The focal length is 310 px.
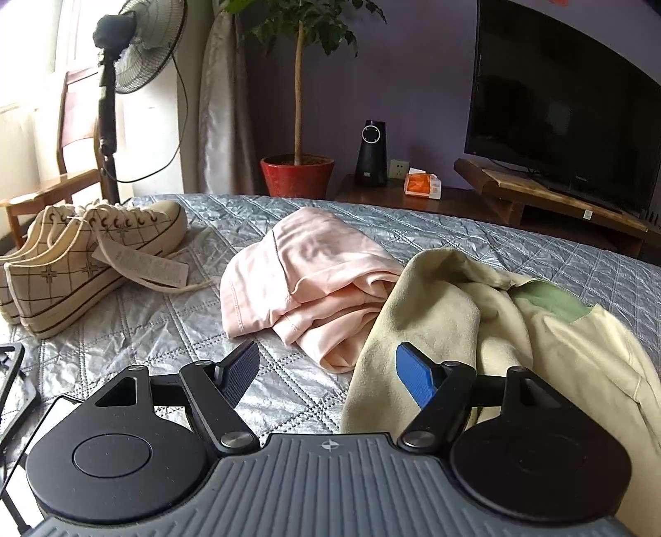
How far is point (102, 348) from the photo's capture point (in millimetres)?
196

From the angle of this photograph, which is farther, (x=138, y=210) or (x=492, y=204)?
(x=492, y=204)

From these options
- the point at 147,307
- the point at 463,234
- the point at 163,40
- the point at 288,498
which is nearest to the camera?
the point at 288,498

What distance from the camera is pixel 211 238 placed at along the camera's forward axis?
1.202 feet

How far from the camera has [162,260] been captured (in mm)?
288

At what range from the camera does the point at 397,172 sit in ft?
3.857

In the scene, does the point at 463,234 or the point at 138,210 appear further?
the point at 463,234

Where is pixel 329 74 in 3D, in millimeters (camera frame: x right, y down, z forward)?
(-5, -800, 1037)

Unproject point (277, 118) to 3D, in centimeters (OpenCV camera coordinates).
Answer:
(-21.2, -63.0, 110.8)

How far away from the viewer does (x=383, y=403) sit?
0.473 feet

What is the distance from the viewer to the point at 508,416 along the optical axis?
0.204 feet

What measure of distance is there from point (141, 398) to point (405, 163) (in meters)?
1.258

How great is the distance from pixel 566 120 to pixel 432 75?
1.791 ft

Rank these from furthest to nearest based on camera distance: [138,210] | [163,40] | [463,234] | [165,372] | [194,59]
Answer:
1. [194,59]
2. [163,40]
3. [463,234]
4. [138,210]
5. [165,372]

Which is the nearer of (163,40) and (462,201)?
(163,40)

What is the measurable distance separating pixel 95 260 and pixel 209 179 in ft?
2.685

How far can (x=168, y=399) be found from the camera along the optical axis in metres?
0.083

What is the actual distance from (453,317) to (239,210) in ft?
1.197

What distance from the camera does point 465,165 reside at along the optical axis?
3.308ft

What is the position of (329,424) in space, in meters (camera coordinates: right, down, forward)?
(-0.001, 0.086, 0.165)

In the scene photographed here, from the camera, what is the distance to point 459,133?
1.078 metres

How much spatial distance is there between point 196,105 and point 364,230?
862mm

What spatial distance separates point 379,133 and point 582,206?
2.448ft
